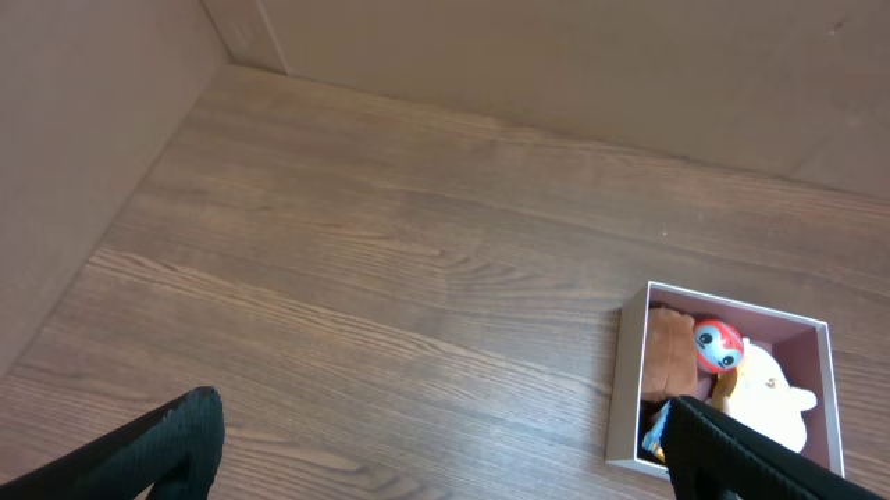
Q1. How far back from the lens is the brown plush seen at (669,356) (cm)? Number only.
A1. 47.5

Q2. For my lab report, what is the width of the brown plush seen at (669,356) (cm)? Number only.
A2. 5.4

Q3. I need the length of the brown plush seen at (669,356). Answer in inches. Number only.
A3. 3.6

